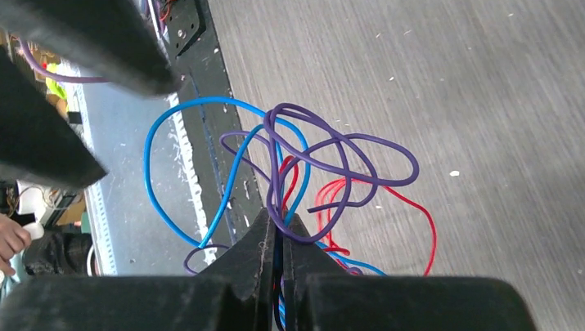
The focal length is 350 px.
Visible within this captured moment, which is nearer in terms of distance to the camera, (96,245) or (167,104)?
(167,104)

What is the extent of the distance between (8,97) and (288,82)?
0.775ft

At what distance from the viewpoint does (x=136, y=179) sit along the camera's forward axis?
0.577m

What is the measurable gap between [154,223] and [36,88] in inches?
17.31

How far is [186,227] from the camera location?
0.468 m

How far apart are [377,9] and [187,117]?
0.275m

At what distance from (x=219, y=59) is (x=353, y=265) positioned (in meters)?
0.268

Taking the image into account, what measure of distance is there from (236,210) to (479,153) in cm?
25.8

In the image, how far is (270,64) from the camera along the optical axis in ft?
1.137

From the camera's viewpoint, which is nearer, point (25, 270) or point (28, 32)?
point (28, 32)

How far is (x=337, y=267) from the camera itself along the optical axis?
0.285 feet

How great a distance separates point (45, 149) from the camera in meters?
0.119

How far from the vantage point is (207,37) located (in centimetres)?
41.8

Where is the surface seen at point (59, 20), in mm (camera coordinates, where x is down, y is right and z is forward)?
(-32, -51, 77)

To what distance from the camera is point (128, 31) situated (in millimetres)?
87

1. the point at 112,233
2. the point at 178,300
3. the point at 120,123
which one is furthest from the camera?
the point at 112,233

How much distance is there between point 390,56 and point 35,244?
0.968 meters

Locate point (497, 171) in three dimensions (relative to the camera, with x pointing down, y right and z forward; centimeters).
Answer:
(0.4, 12.3, 21.2)

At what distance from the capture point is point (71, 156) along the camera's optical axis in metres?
0.124

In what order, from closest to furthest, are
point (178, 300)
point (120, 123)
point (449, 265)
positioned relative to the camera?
point (178, 300) < point (449, 265) < point (120, 123)

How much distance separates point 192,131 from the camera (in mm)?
445

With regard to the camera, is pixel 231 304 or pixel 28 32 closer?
pixel 231 304

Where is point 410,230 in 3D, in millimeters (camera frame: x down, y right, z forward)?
(47, 84, 253)
